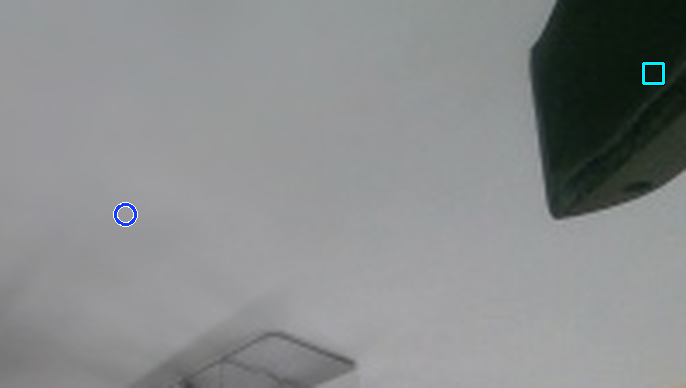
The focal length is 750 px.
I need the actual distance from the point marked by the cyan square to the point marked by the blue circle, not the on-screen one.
23.7 centimeters
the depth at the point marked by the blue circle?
28.1 centimeters
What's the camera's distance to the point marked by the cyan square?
7.3 centimeters
